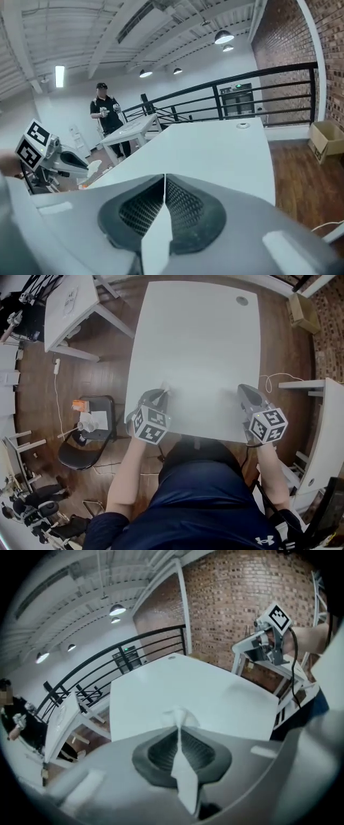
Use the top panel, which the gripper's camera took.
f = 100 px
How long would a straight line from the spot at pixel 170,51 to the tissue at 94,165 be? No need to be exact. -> Roughly 17 ft
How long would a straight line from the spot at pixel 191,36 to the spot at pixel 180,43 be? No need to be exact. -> Roughly 2 ft
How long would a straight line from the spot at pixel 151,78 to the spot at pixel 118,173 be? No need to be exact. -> Roughly 18 ft
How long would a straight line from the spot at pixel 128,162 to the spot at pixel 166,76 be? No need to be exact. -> Roughly 21 ft
